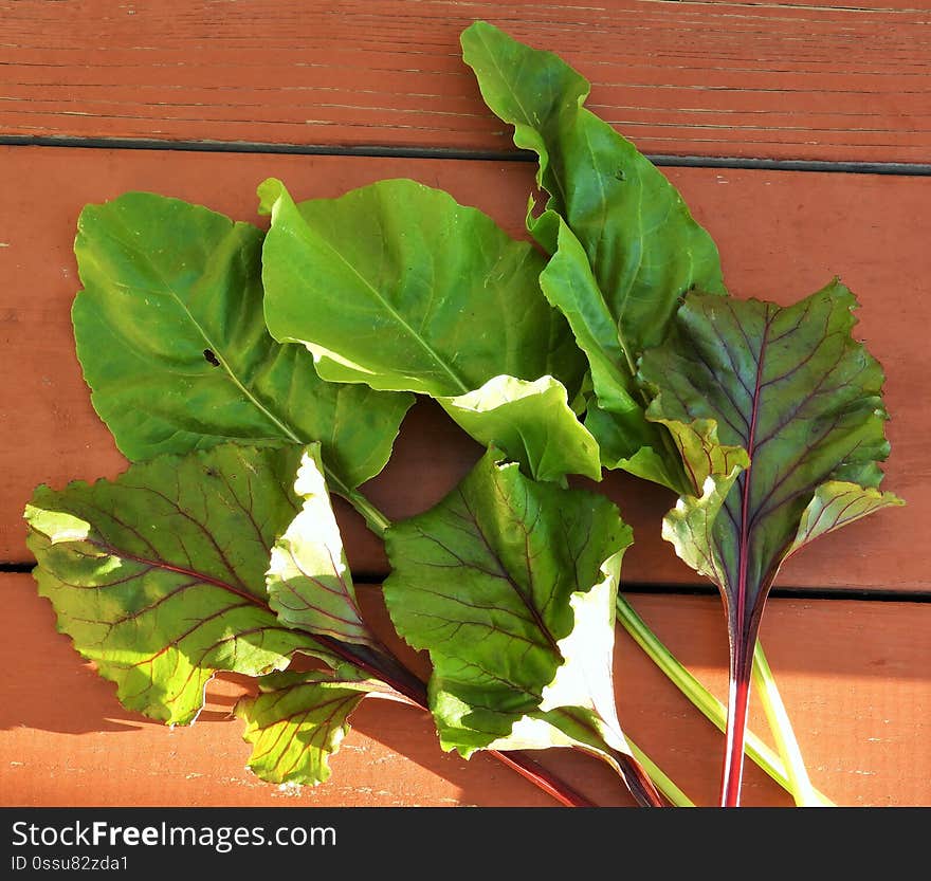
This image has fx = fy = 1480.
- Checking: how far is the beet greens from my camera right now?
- 0.523 meters.
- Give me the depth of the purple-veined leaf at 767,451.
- 0.515 meters.
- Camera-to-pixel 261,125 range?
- 0.565 meters.
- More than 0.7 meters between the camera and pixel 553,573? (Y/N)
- N.
